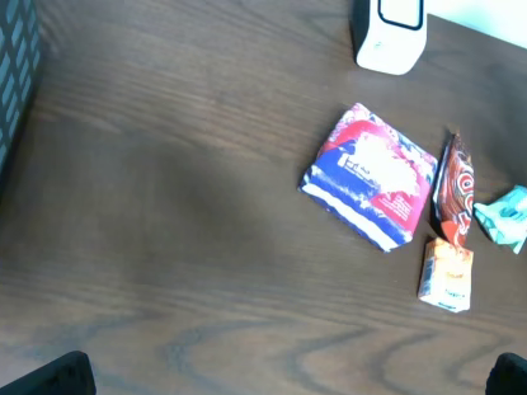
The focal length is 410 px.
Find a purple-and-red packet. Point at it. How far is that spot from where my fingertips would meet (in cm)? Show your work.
Where the fingertips would meet: at (284, 375), depth: about 9.5 cm
Purple-and-red packet: at (370, 173), depth: about 45.0 cm
Forward = object depth - fingertip depth = 45.0 - 9.5 = 35.5 cm
Right of the fingertips: about 8.9 cm
Down from the fingertips: about -9.5 cm
Straight-line distance = sqrt(forward^2 + right^2 + down^2) = sqrt(35.5^2 + 8.9^2 + (-9.5)^2) = 37.8 cm
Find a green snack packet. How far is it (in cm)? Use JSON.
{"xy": [517, 217], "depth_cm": 51.5}
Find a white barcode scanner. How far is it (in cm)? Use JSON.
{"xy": [390, 20], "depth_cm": 53.3}
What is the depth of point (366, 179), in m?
0.45
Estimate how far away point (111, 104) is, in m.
0.43
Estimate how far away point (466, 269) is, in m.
0.49
